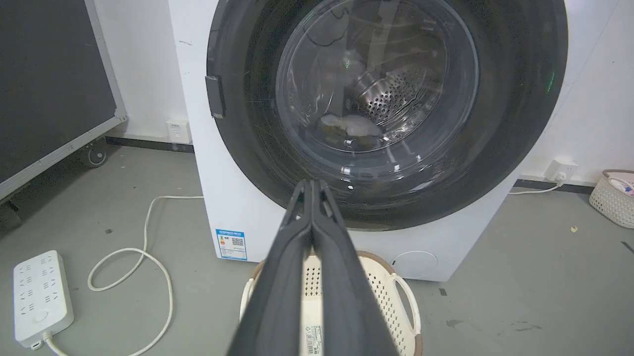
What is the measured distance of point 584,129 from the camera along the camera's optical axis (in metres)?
0.922

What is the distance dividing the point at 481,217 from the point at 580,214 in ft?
2.890

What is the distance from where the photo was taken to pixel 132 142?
1.124 metres

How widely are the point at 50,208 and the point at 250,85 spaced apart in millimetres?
934

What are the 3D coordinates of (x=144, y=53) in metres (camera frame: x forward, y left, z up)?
(0.895, 0.650, 0.457)

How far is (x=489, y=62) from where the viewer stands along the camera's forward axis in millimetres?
321

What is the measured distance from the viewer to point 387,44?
0.363m

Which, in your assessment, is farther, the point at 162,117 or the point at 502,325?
the point at 162,117

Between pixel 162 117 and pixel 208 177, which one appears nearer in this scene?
pixel 208 177

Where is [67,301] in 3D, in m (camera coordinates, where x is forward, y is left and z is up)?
(0.519, 0.566, -0.294)

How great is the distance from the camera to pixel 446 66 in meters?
0.372

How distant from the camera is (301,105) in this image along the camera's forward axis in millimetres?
422

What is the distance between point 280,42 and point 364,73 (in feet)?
0.465

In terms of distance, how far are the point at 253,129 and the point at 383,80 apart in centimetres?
22.8

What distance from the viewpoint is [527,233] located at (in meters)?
0.843

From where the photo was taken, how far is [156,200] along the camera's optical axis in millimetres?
848

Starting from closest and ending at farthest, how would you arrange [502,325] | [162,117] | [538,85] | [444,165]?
[538,85] < [444,165] < [502,325] < [162,117]

